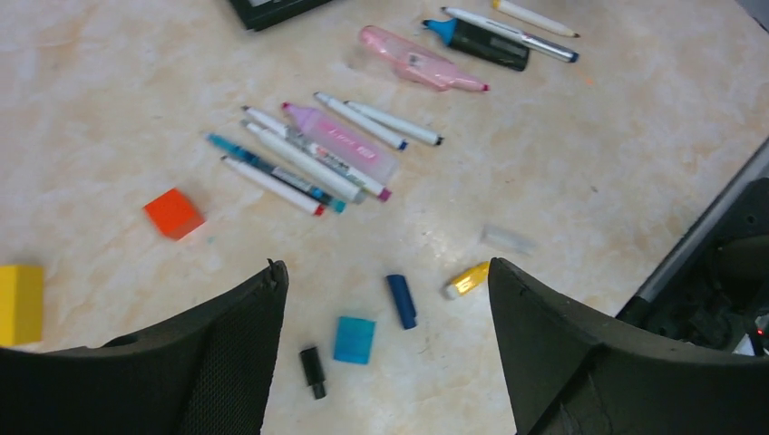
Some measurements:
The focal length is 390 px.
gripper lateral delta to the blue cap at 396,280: Right by 0.004m
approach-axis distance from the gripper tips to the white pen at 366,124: 0.178m
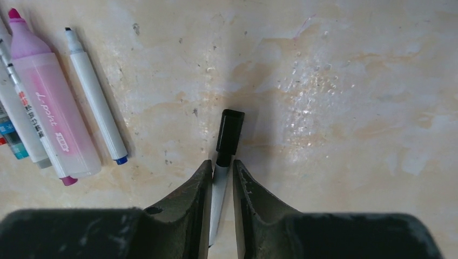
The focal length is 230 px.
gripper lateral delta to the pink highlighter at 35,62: Left by 0.104m
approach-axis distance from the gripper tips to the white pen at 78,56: 0.036m
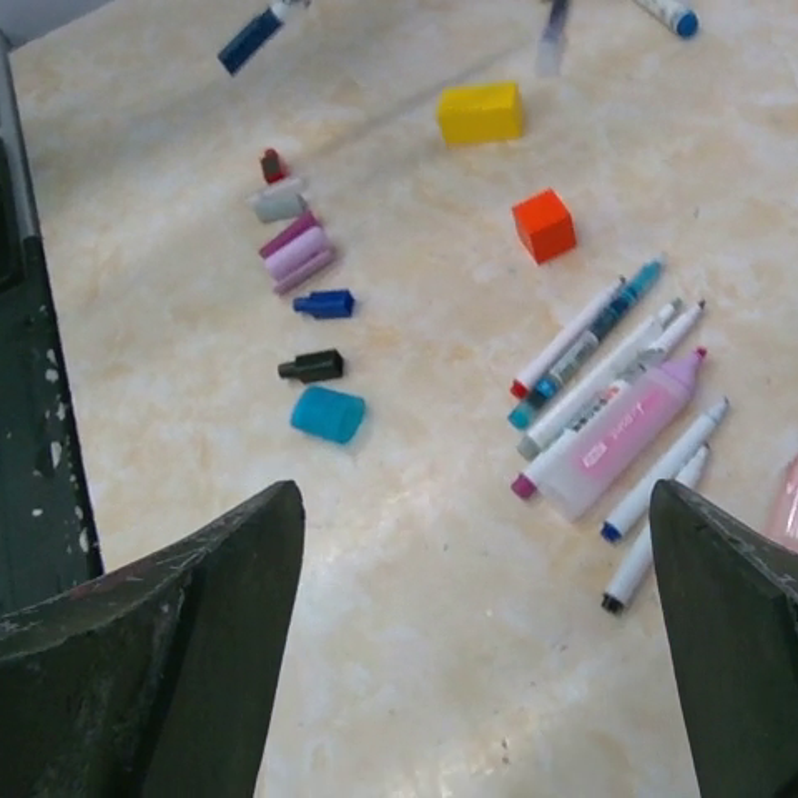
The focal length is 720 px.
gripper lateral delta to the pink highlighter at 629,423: Right by 0.063m
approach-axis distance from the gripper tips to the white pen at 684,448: 0.107m
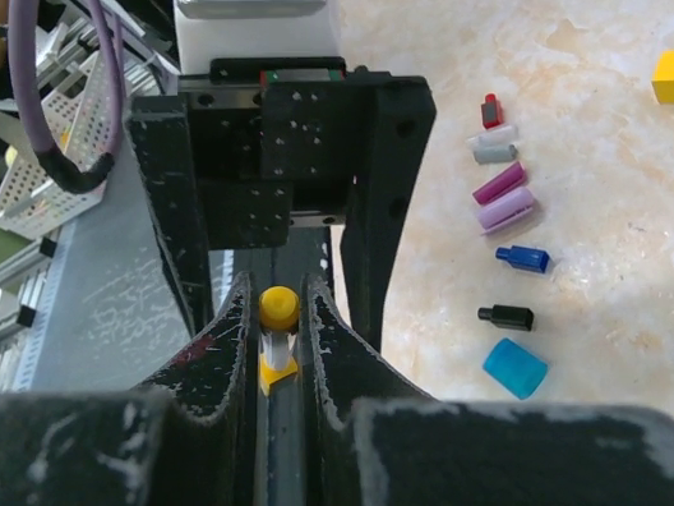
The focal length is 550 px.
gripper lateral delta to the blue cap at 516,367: Right by 0.136m
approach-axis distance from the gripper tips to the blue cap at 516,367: 0.062m
